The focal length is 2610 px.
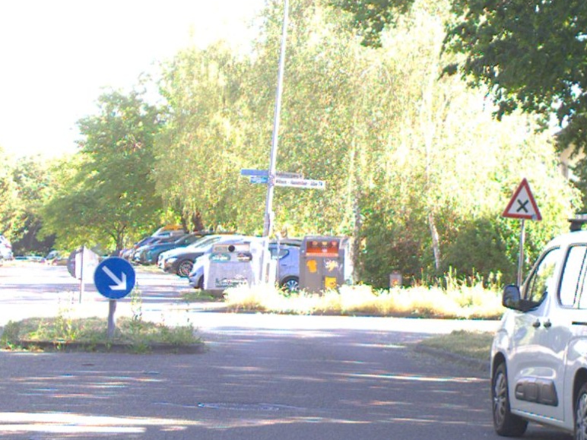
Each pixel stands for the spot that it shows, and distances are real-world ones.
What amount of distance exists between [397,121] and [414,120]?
7.51ft

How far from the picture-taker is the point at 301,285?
65580mm

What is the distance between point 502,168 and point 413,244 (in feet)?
20.5

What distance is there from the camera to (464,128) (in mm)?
69946

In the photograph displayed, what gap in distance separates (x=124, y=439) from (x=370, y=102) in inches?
1956

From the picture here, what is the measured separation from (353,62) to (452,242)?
22.1 ft

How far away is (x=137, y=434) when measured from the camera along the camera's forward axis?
20.6 metres

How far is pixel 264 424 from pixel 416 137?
46433mm

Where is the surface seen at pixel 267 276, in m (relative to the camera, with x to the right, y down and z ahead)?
(-0.70, 1.49, 69.16)

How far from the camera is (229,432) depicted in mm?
21284

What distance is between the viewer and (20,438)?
66.5 feet

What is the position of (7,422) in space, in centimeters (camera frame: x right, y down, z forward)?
(-243, 171, 2208)

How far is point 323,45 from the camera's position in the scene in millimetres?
72880

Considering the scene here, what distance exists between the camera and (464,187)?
223 ft

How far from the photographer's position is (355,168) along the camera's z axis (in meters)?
74.8

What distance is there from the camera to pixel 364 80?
75.0m

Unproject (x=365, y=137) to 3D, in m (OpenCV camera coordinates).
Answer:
(2.08, -2.35, 75.26)
